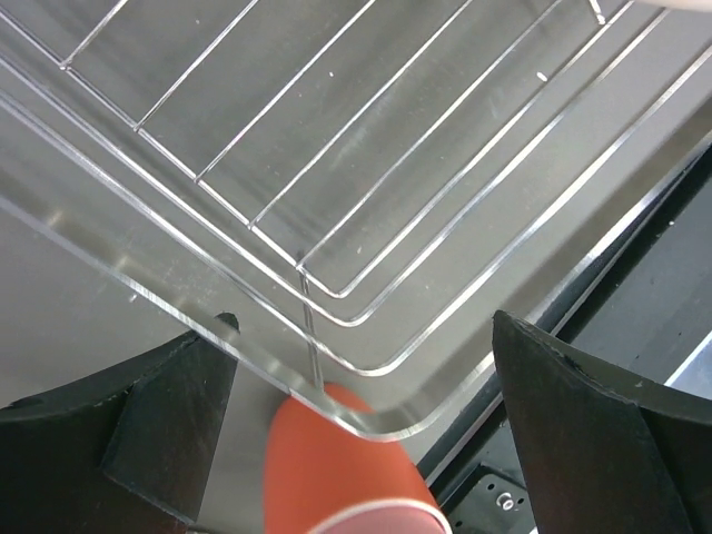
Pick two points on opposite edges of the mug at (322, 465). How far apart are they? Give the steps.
Real span ~ 7.8 cm
Edge pixels: (264, 465), (414, 465)
Span in the image = 414 - 264 = 150 px
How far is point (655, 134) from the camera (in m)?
0.283
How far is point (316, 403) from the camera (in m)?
0.147
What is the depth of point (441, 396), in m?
0.154
